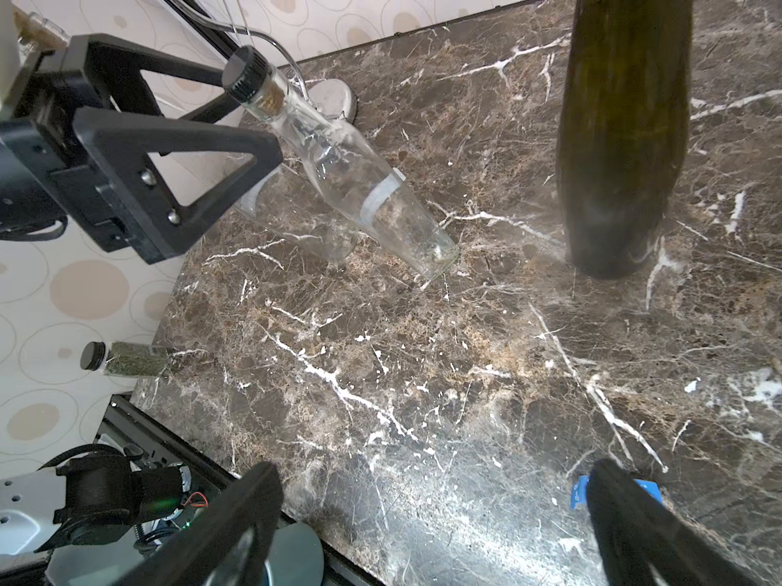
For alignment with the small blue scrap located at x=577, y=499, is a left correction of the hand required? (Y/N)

N.

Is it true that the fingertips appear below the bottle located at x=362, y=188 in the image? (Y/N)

Y.

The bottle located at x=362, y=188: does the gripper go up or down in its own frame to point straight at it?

Up.

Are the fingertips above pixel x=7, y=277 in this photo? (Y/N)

N.

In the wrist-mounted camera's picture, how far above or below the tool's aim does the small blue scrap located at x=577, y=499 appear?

Down by 191mm.

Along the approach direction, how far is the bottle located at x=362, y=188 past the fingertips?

201mm.

